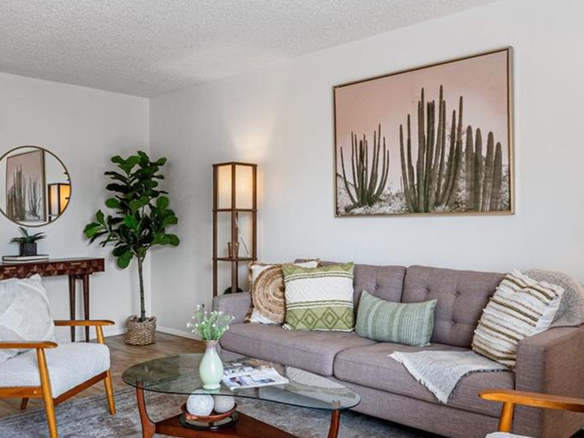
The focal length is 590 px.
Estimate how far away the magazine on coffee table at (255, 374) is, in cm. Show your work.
Edges: (222, 383), (286, 377)
Actual size: about 32.6 cm
Apparent size = sqrt((286 - 222)^2 + (383 - 377)^2) = 64 px
Distance from the camera = focal length * actual size / apparent size = 590 * 32.6 / 64 = 300.5 cm
